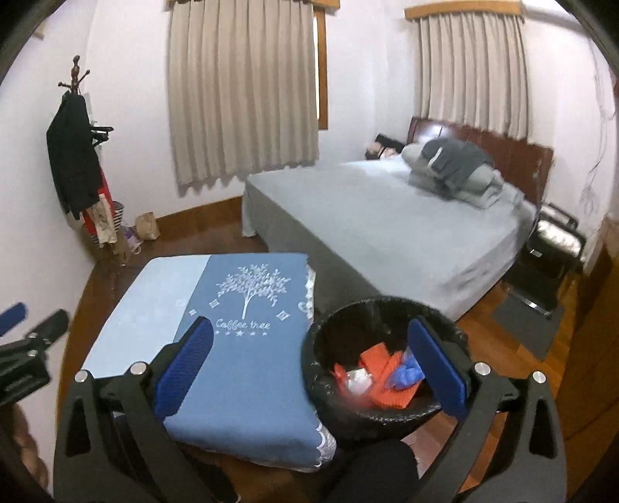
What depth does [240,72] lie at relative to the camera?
5.590ft

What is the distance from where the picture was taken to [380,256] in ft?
2.699

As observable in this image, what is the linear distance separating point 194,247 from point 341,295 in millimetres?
1508

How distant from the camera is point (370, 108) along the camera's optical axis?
265.8 centimetres

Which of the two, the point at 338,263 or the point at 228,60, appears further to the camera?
the point at 228,60

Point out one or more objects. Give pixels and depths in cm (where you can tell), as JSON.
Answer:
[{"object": "black-lined trash bin", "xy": [321, 348], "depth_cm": 47.3}, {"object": "blue cloth", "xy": [240, 348], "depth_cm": 46.2}, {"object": "paper bag", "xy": [147, 226], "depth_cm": 191.9}, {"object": "black luggage case", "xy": [549, 248]}, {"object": "grey bed", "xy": [387, 232], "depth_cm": 96.8}, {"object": "coat stand", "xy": [75, 82]}]

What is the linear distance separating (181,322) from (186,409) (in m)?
0.241

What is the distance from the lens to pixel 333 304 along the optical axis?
1.033m

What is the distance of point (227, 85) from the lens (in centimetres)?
172.2

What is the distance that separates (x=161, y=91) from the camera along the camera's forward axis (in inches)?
58.15

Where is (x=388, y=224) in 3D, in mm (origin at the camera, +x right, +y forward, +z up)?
(352, 1044, 134)

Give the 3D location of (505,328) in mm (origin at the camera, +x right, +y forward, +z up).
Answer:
(1111, 967, -425)

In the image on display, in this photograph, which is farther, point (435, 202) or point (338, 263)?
point (435, 202)

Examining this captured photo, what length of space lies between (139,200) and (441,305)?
2562 millimetres

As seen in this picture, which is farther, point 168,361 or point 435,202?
point 435,202

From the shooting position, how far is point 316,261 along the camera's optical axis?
42.49 inches

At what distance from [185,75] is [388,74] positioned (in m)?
2.565

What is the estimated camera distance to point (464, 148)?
1209 millimetres
